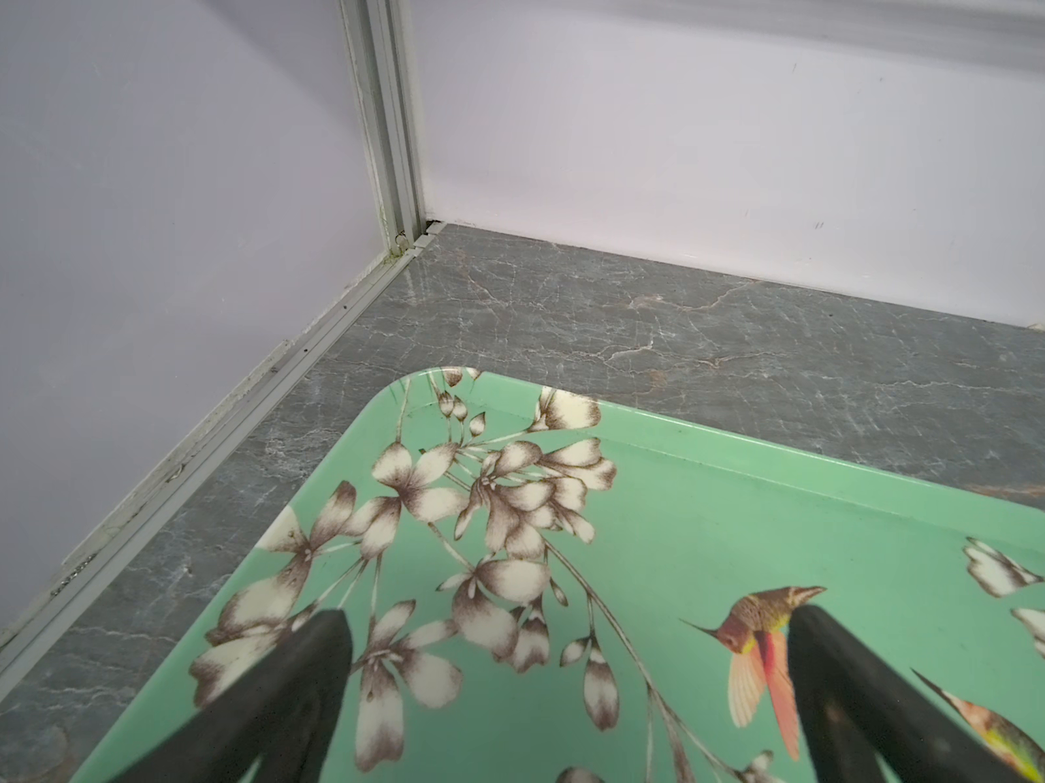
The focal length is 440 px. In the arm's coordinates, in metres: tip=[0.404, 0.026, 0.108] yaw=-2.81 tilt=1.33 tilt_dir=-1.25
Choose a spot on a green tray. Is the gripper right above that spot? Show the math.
Green tray: pixel (540, 670)
Spot straight below the gripper: (538, 754)
Offset right in the picture ~ 0.000 m
Offset up in the picture ~ 0.024 m
Picture right, in the arm's axes = (cos(yaw), sin(yaw)) = (cos(-2.81), sin(-2.81)) = (-0.946, -0.326)
Picture up, in the arm's axes = (-sin(yaw), cos(yaw)) = (0.326, -0.946)
Move = offset right * picture right + offset up * picture up = 0.000 * (-0.946, -0.326) + 0.024 * (0.326, -0.946) = (0.008, -0.023) m
New position = tip + move = (0.404, 0.026) + (0.008, -0.023) = (0.412, 0.003) m
Distance to move = sqrt(0.008**2 + (-0.023)**2) = 0.024 m
Lined up (within 0.02 m)? 0.024 >= 0.02, so no
